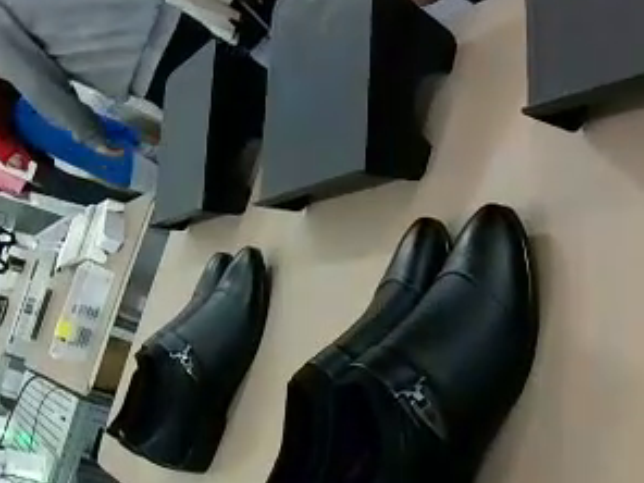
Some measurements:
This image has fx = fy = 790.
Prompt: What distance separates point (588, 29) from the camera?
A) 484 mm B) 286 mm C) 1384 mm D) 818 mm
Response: A

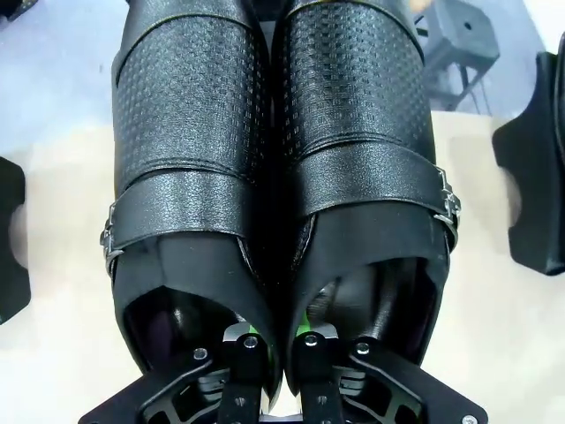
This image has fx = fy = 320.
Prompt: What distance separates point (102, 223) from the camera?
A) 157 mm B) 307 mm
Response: B

